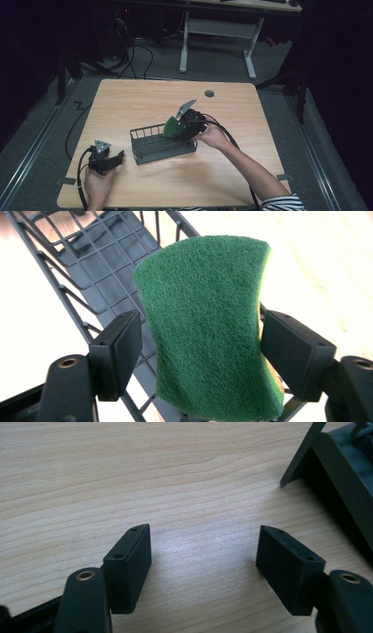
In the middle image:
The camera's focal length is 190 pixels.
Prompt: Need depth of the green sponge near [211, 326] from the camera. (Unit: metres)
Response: 0.086

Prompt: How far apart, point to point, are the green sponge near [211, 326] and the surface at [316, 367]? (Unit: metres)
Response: 0.041

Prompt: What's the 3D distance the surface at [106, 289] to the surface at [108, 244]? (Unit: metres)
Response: 0.043

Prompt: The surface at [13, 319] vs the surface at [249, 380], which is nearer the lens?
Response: surface at [249, 380]

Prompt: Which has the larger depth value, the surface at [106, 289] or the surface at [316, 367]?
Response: surface at [106, 289]

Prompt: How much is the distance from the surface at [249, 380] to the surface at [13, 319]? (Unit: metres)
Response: 0.237

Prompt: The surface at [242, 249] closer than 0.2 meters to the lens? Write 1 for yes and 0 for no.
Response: 1

